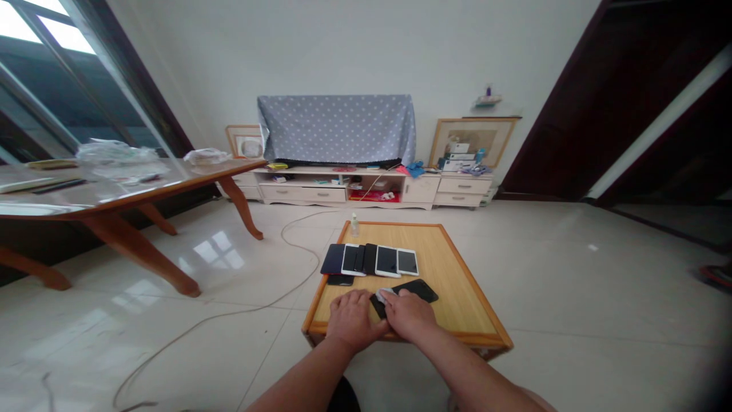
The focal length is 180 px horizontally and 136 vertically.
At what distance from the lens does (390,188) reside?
6.654ft

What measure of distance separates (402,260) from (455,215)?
5.244 ft

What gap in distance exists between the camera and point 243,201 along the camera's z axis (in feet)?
3.972

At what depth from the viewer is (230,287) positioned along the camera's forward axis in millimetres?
1038

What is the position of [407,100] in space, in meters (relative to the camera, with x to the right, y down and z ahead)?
(0.313, -1.163, 1.439)

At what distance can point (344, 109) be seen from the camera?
152.1cm

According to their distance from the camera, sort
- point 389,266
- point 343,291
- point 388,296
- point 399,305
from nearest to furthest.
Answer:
point 399,305
point 388,296
point 343,291
point 389,266

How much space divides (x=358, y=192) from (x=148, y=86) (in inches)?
87.66

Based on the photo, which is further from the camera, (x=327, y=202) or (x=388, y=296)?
(x=327, y=202)

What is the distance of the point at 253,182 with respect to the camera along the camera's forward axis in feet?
6.472

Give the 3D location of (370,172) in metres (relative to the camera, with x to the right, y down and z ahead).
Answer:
(0.027, -0.507, 1.775)

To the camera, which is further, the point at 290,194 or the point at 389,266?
the point at 290,194

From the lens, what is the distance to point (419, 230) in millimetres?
778

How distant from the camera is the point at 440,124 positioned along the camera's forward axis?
1.733 meters

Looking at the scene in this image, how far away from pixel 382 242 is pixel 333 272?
232mm

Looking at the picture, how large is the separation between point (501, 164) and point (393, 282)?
212.4 cm

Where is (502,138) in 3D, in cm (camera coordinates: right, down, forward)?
(128.9, -92.9, 174.8)

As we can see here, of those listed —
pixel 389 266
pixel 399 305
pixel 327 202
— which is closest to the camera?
pixel 399 305

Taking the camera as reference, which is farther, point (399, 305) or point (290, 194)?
point (290, 194)

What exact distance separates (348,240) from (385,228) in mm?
186

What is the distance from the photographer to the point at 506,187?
2.055 metres

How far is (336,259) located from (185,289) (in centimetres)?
98.6

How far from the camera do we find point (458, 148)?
1.704 meters
